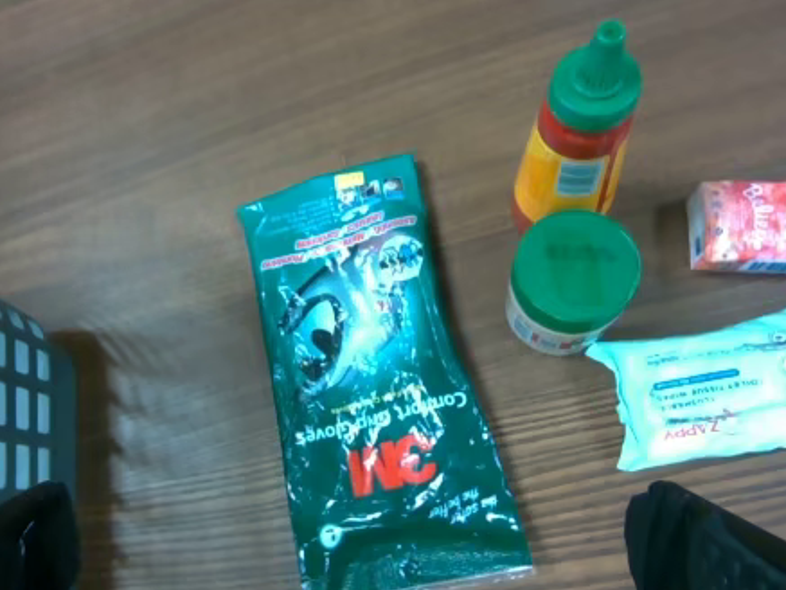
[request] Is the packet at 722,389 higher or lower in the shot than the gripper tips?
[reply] higher
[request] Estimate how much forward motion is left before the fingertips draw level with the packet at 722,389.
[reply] approx. 21.0 cm
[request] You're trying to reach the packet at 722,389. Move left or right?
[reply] right
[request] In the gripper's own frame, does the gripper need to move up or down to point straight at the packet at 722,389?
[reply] down
